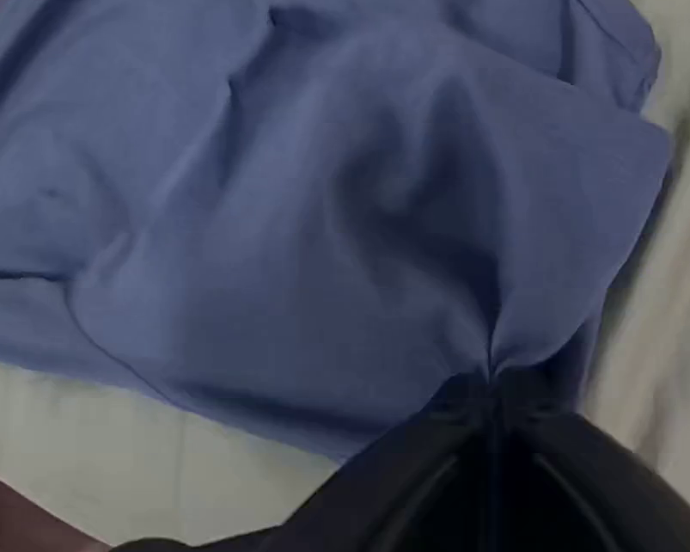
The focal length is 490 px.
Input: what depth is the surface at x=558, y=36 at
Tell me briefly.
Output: The camera depth at the surface at x=558, y=36 is 150mm.
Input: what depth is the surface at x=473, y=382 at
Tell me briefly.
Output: The camera depth at the surface at x=473, y=382 is 106mm.
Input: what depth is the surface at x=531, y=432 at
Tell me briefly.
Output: The camera depth at the surface at x=531, y=432 is 80mm.
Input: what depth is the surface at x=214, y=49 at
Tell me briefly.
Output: The camera depth at the surface at x=214, y=49 is 212mm.
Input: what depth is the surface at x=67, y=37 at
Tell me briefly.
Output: The camera depth at the surface at x=67, y=37 is 278mm.
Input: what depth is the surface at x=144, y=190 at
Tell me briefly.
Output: The camera depth at the surface at x=144, y=190 is 201mm.
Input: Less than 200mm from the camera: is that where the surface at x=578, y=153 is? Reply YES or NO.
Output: YES
